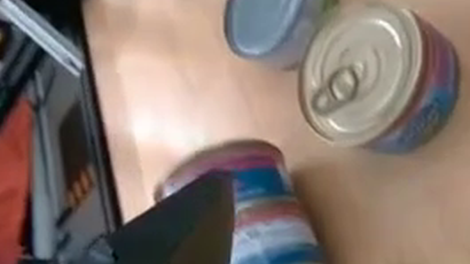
The tuna tin seen at column 382, row 59 measures 9 cm across.
